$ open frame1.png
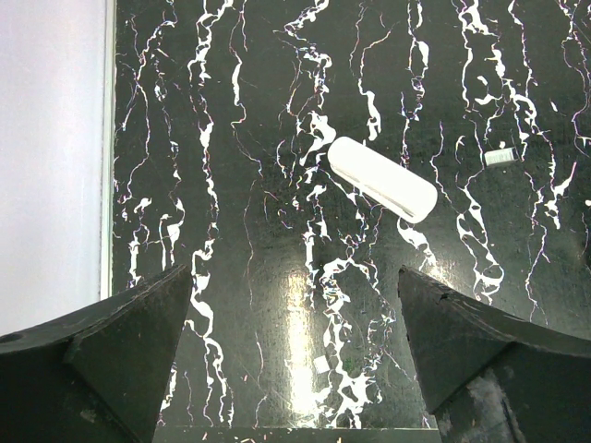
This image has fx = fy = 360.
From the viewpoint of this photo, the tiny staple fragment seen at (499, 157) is 0.34 metres away.
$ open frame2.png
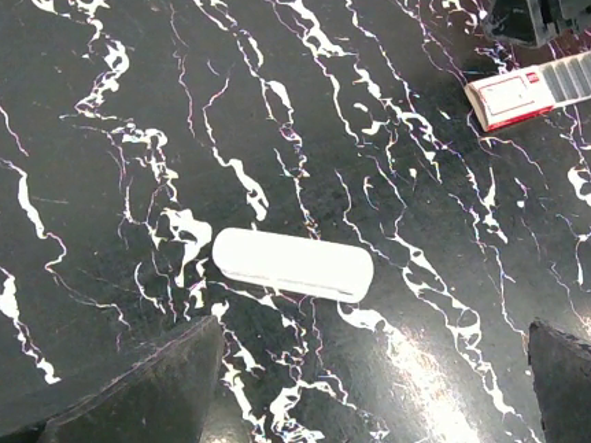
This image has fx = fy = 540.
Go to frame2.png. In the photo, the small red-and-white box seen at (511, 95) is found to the right of the gripper.
